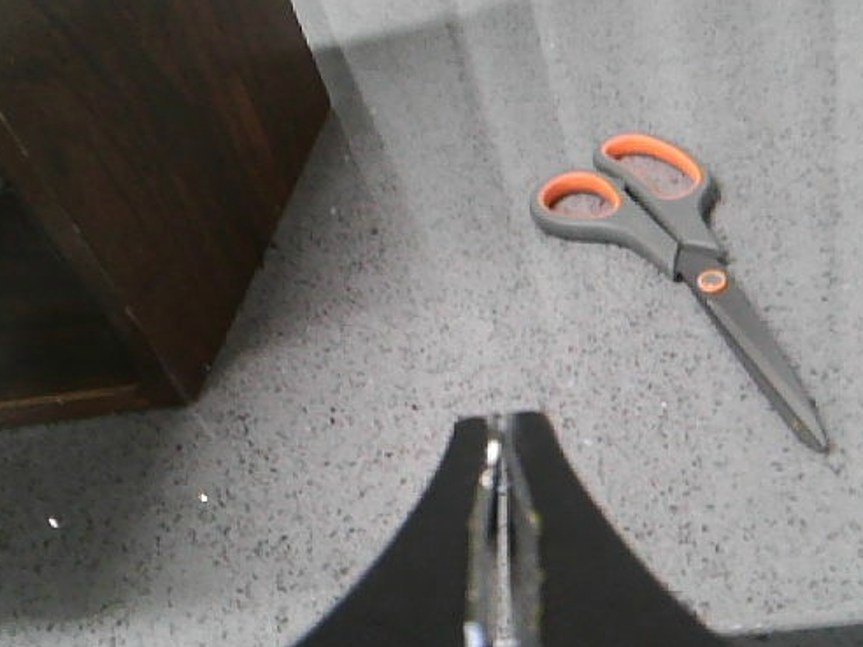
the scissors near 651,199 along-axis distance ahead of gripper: 26.2 cm
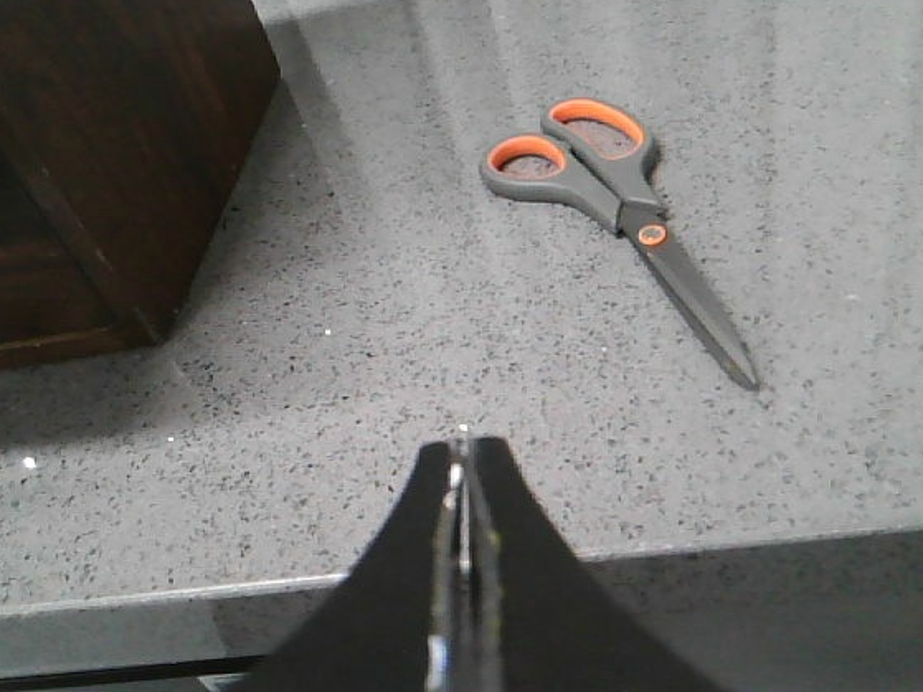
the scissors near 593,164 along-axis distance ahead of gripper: 26.9 cm
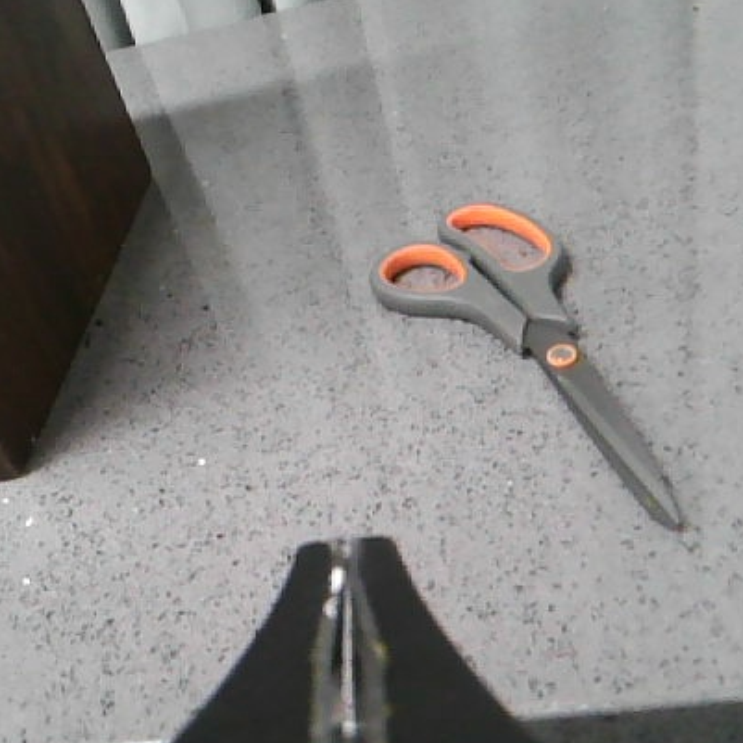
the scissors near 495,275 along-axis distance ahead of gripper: 26.5 cm
